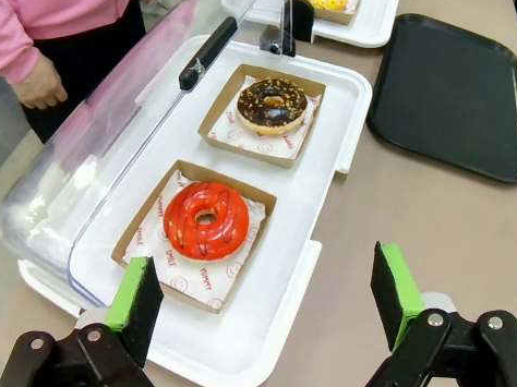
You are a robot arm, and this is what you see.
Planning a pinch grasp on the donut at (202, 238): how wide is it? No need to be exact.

about 9 centimetres

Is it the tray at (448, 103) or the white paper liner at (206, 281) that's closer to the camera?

the white paper liner

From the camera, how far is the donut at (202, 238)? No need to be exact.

about 40 centimetres

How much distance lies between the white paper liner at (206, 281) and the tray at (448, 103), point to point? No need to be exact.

about 45 centimetres

